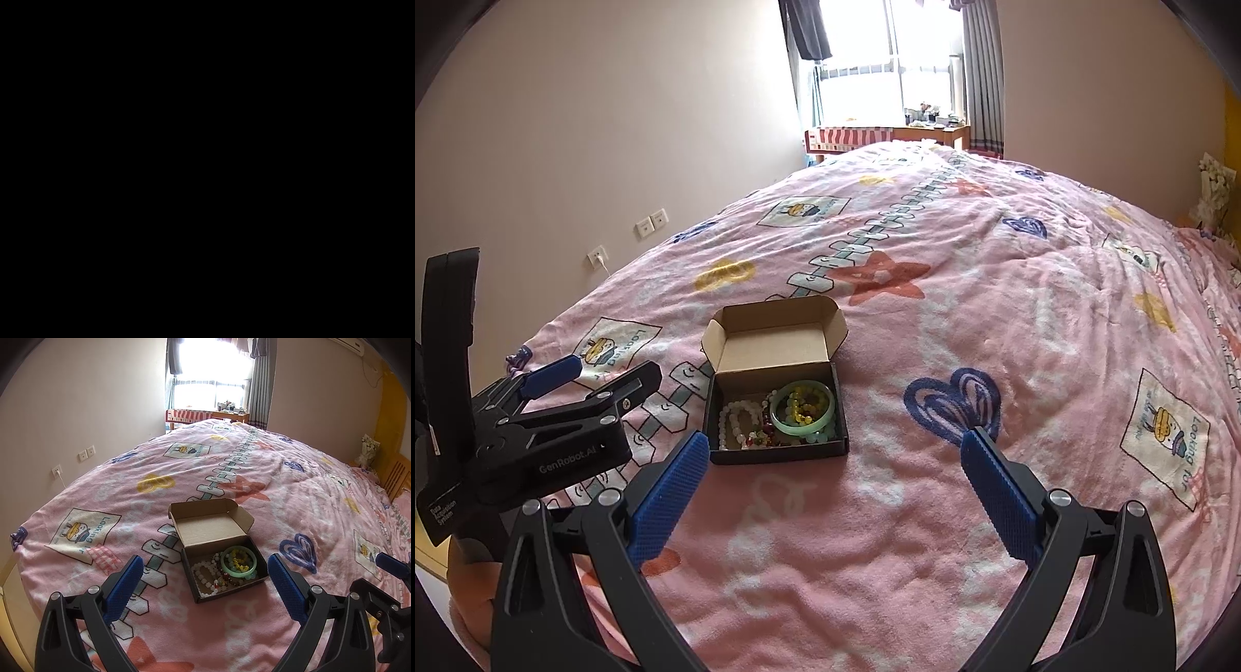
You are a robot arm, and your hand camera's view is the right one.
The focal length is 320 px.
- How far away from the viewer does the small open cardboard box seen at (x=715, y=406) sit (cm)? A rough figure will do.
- Approx. 35cm
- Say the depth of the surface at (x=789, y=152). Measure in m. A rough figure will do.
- Approx. 1.95m
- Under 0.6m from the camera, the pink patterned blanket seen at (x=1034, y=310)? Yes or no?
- Yes
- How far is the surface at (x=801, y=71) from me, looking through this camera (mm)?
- Approx. 2125mm
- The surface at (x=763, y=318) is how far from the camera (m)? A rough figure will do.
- Approx. 0.45m
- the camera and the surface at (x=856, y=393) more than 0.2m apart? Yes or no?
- Yes
